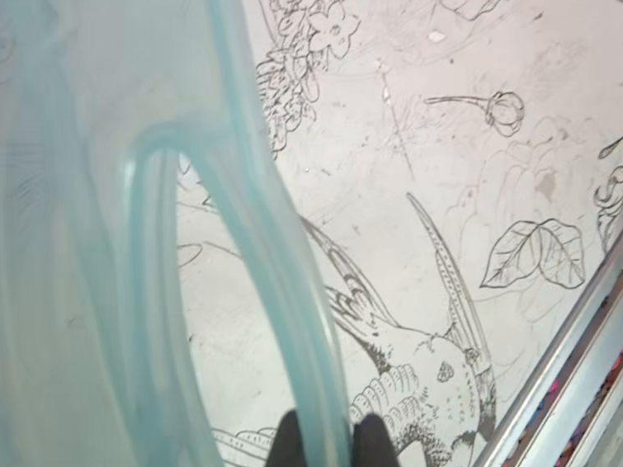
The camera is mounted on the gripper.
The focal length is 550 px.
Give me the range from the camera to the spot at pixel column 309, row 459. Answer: 8.7 cm, roughly.
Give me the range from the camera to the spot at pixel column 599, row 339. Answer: 28.7 cm, roughly.
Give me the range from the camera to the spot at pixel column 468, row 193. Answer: 23.9 cm, roughly.
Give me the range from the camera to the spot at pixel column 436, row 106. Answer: 22.4 cm, roughly.
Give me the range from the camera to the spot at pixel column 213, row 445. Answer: 21.2 cm, roughly.
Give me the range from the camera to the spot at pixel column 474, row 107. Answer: 23.2 cm, roughly.
